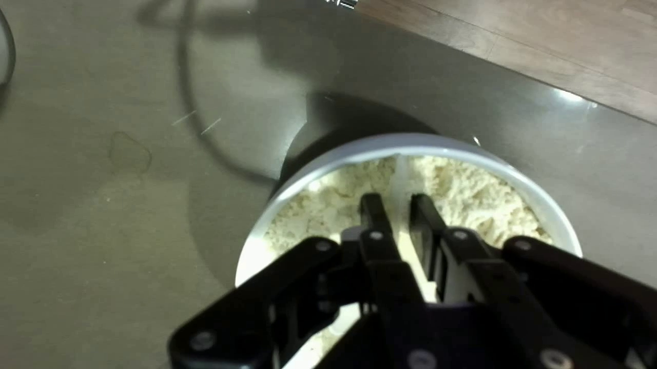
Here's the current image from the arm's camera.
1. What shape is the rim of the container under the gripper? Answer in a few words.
Round, like a circle
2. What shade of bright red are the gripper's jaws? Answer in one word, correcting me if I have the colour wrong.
Black
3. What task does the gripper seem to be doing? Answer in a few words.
Scooping or stirring a pale powder
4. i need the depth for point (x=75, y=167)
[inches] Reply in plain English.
Depth: 9.2 inches.
